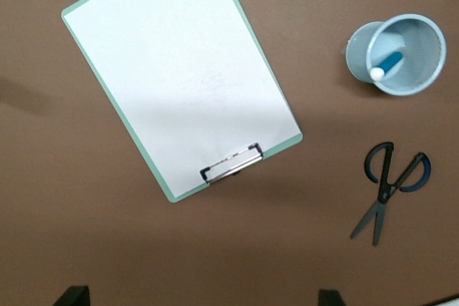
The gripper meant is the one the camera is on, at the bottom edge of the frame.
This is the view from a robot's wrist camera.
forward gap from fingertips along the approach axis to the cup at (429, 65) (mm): 309
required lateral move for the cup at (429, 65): right
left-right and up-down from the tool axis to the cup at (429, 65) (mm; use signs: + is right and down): (247, -133)
